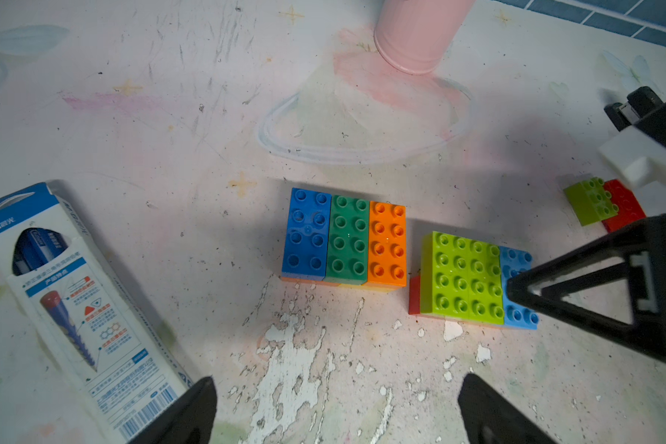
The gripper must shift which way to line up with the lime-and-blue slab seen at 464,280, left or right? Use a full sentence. To bring the tool in line with the lime-and-blue slab seen at 464,280, nudge it right.
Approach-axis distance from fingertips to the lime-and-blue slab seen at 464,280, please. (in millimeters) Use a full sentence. Along where the gripper points, the separation between its tips and the lime-and-blue slab seen at 464,280 is 102 millimeters.
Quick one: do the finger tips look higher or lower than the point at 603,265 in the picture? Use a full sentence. The finger tips are lower in the picture.
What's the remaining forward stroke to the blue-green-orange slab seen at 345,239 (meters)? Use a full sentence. In the pointing direction, the distance still to close between the jaws and the blue-green-orange slab seen at 345,239 is 0.111 meters.
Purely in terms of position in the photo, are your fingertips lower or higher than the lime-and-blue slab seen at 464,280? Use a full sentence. In the photo, the fingertips appear lower than the lime-and-blue slab seen at 464,280.
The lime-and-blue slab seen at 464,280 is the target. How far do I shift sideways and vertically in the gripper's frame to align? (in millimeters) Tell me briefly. Go 101 millimeters to the right and 33 millimeters down.
